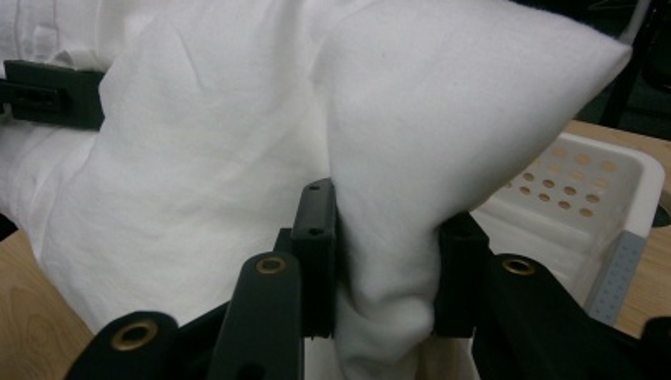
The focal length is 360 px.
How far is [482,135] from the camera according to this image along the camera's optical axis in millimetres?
74

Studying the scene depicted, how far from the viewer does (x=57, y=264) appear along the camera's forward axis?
0.501ft

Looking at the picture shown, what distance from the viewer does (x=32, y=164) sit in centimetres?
15.8

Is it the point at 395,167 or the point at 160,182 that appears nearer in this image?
the point at 395,167

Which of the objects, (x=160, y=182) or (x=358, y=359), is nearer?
(x=358, y=359)

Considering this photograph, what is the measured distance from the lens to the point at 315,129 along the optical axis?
115 mm

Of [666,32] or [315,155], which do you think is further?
[666,32]

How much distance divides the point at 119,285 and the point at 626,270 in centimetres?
23.0

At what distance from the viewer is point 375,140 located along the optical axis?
0.09 m

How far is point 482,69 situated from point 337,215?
48mm

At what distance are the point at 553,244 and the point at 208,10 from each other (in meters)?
0.29

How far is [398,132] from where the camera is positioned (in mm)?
83

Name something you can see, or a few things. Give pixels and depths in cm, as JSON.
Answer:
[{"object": "basket", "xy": [585, 200], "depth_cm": 26.8}, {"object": "cloth", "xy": [385, 275], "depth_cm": 8.4}]

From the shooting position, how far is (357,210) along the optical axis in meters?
0.09

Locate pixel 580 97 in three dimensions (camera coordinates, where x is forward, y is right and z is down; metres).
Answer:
(0.071, 0.048, -0.018)

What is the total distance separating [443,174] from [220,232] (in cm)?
7.9

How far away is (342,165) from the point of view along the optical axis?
95mm

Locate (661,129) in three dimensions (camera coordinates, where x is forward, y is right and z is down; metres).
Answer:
(1.006, 0.917, -0.171)
